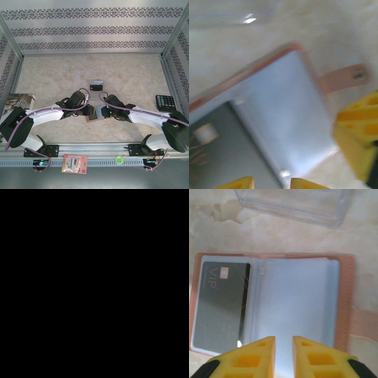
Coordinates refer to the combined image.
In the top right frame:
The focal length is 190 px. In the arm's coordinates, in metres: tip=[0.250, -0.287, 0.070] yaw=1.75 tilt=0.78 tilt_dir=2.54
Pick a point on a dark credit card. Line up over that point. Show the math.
Dark credit card: pixel (211, 155)
Where the gripper would land: (233, 170)
Error right in the image ≈ -0.015 m
Error up in the image ≈ 0.011 m
Image right, in the arm's axes = (cos(yaw), sin(yaw)) = (cos(1.75), sin(1.75)) = (-0.178, 0.984)
Image up, in the arm's axes = (-sin(yaw), cos(yaw)) = (-0.984, -0.178)
Move = error right · image right + error up · image up = -0.015 · (-0.178, 0.984) + 0.011 · (-0.984, -0.178) = (-0.008, -0.017) m
Goal = tip + move = (0.250, -0.287) + (-0.008, -0.017) = (0.242, -0.304) m
Length of the move = √((-0.008)² + (-0.017)²) = 0.019 m
Lined up before the move (within 0.02 m)? 0.019 < 0.02, so yes
